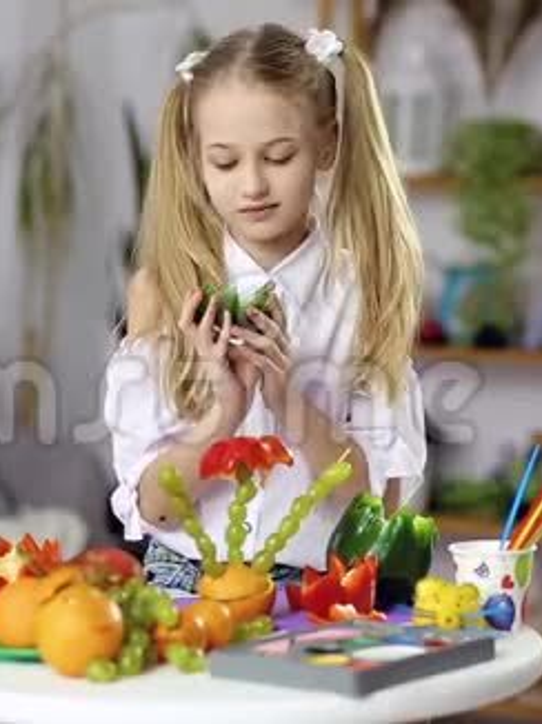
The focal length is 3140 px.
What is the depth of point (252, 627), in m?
2.921
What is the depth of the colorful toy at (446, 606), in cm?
302.6
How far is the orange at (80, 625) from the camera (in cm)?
276.8
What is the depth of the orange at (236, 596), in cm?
296.9
